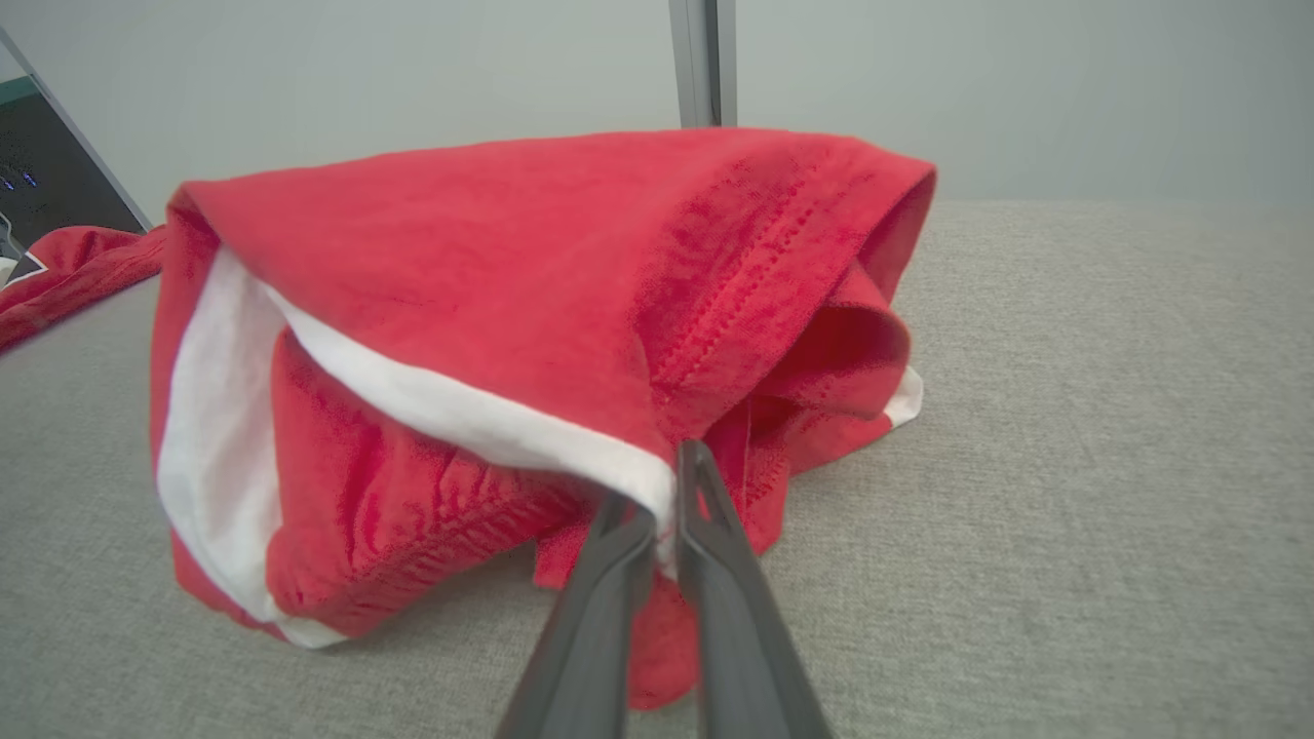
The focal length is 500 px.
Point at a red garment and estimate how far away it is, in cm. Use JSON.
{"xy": [463, 321], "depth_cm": 10.1}
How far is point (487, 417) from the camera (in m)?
0.09
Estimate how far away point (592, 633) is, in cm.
6.2
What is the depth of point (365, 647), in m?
0.13
